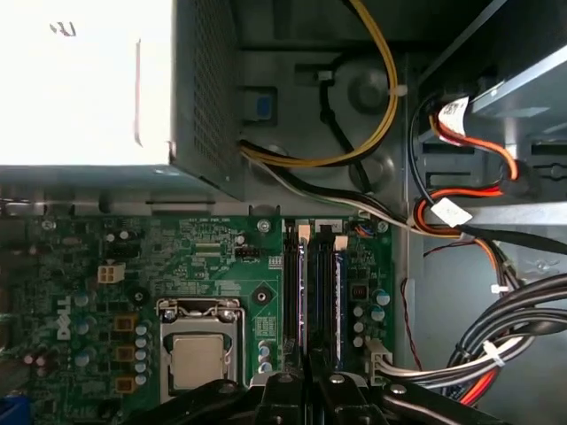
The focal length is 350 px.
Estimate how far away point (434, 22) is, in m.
0.183
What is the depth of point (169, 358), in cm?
20.8
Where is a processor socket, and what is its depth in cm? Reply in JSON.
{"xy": [197, 359], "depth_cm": 20.7}
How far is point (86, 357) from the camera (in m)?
0.210
